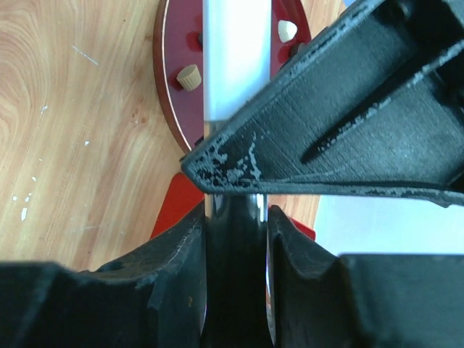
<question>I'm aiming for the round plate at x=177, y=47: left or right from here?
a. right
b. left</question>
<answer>b</answer>
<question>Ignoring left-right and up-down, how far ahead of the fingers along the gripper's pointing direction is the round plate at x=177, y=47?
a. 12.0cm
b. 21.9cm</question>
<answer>b</answer>
